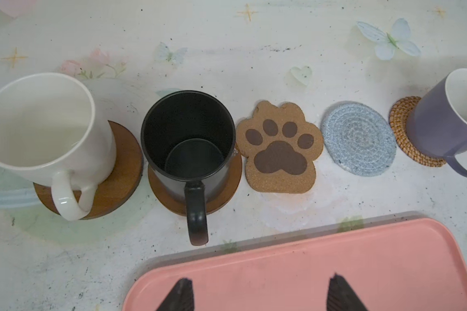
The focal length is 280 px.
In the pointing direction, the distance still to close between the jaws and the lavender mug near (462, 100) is twelve inches.
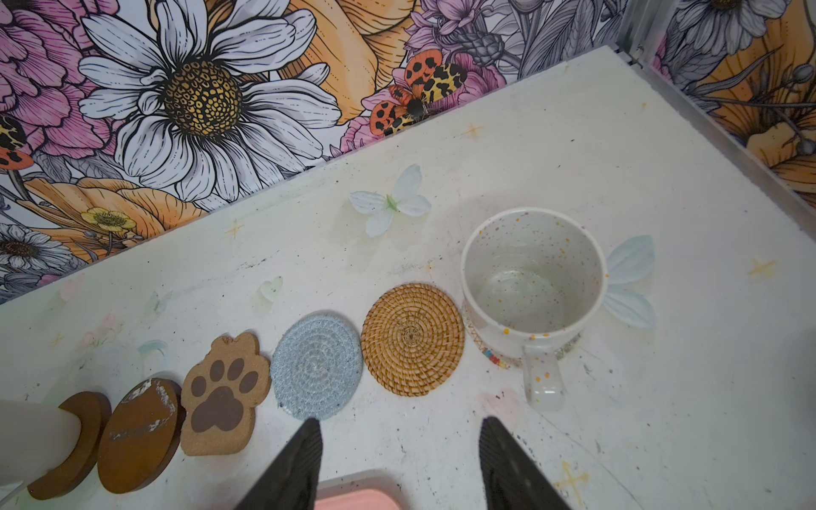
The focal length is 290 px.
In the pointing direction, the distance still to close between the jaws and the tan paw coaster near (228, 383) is seven inches.
